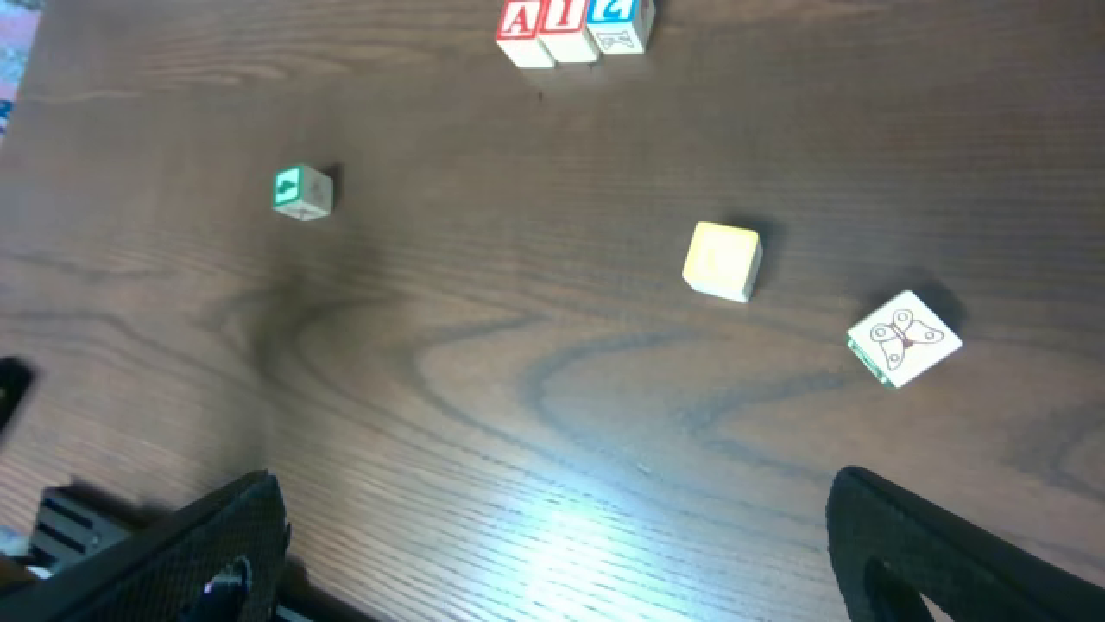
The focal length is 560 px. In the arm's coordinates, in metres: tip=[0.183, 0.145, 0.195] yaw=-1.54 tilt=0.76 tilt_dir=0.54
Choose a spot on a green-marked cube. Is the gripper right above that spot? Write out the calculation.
Green-marked cube: pixel (301, 184)
Spot straight below the gripper: (724, 461)
Offset right in the image ≈ -0.274 m
Offset up in the image ≈ 0.186 m
Image right, in the arm's axes = (cos(yaw), sin(yaw)) = (cos(-1.54), sin(-1.54)) = (0.031, -1.000)
Image up, in the arm's axes = (-sin(yaw), cos(yaw)) = (1.000, 0.031)
Move = offset right * image right + offset up * image up = -0.274 * (0.031, -1.000) + 0.186 * (1.000, 0.031) = (0.178, 0.280) m
Target = tip + move = (0.183, 0.145) + (0.178, 0.280) = (0.361, 0.425) m
Distance to move = sqrt(0.178^2 + 0.280^2) = 0.332 m
Lined up (within 0.02 m)? 0.332 >= 0.02, so no
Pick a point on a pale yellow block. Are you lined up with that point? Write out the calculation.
Pale yellow block: pixel (727, 251)
Spot straight below the gripper: (724, 461)
Offset right in the image ≈ 0.012 m
Offset up in the image ≈ 0.097 m
Image right, in the arm's axes = (cos(yaw), sin(yaw)) = (cos(-1.54), sin(-1.54)) = (0.031, -1.000)
Image up, in the arm's axes = (-sin(yaw), cos(yaw)) = (1.000, 0.031)
Move = offset right * image right + offset up * image up = 0.012 * (0.031, -1.000) + 0.097 * (1.000, 0.031) = (0.097, -0.009) m
Target = tip + move = (0.183, 0.145) + (0.097, -0.009) = (0.280, 0.136) m
Distance to move = sqrt(0.097^2 + (-0.009)^2) = 0.097 m
Lined up (within 0.02 m)? 0.097 >= 0.02, so no
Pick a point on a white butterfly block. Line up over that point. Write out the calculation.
White butterfly block: pixel (903, 339)
Spot straight below the gripper: (724, 461)
Offset right in the image ≈ 0.079 m
Offset up in the image ≈ 0.051 m
Image right, in the arm's axes = (cos(yaw), sin(yaw)) = (cos(-1.54), sin(-1.54)) = (0.031, -1.000)
Image up, in the arm's axes = (-sin(yaw), cos(yaw)) = (1.000, 0.031)
Move = offset right * image right + offset up * image up = 0.079 * (0.031, -1.000) + 0.051 * (1.000, 0.031) = (0.053, -0.077) m
Target = tip + move = (0.183, 0.145) + (0.053, -0.077) = (0.236, 0.068) m
Distance to move = sqrt(0.053^2 + (-0.077)^2) = 0.093 m
Lined up before the move (within 0.02 m)? 0.093 >= 0.02, so no
